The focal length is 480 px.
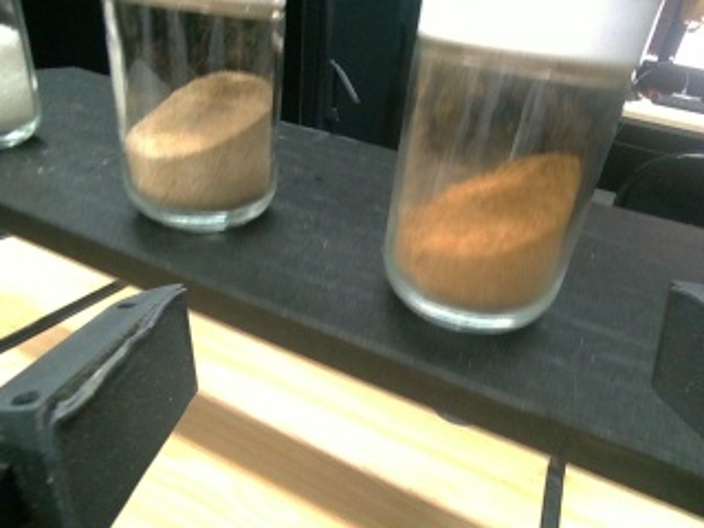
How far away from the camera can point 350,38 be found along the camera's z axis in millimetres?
1862

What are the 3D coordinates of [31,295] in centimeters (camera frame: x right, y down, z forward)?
(-26.5, 2.7, 41.0)

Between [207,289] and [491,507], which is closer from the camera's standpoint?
[207,289]

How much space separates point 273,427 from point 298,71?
167.4cm

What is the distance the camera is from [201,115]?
176mm

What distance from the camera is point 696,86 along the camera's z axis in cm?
144.0

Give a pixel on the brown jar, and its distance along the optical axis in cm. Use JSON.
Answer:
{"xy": [496, 207], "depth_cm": 14.5}

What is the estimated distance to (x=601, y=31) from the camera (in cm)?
12.5

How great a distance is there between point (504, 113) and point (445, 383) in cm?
8.0

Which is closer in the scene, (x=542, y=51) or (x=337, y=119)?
(x=542, y=51)

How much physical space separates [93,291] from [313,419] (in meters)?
0.234

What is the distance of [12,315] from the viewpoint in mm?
386

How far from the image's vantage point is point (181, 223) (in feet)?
0.632

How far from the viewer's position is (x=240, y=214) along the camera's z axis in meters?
0.201

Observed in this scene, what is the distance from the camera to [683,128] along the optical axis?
4.112ft

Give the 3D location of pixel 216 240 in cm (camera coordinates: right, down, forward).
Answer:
(-5.3, -0.9, 19.0)

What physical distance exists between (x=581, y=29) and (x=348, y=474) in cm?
26.7

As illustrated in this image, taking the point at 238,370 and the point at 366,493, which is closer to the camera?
the point at 366,493
